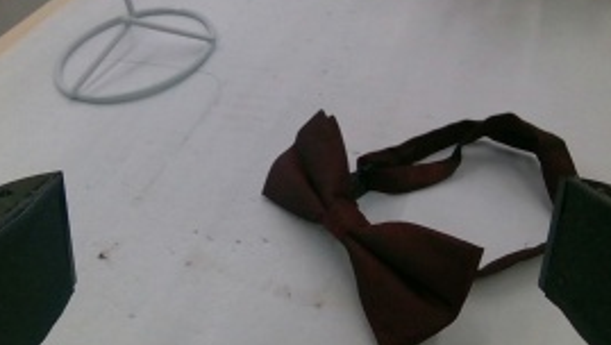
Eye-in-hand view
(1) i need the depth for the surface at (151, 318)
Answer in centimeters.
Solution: 23.1 cm.
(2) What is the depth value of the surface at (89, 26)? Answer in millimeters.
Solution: 446 mm.
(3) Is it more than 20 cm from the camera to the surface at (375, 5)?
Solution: Yes.
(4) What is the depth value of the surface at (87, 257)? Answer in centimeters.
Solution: 25.8 cm.
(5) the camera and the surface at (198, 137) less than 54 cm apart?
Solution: Yes.
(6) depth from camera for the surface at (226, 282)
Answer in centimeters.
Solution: 24.1 cm.
